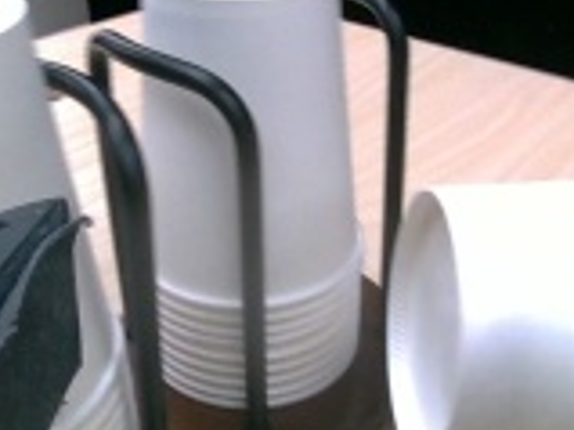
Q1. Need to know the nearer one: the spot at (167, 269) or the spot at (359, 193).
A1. spot at (167, 269)

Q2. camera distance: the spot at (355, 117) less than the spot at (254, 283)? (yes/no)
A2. no

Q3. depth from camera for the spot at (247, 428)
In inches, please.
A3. 9.6

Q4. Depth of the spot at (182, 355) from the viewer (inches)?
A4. 9.8

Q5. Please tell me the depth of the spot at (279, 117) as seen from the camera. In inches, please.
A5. 8.3

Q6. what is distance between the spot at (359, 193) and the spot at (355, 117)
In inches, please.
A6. 3.6

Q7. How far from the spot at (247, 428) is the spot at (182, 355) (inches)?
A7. 1.2

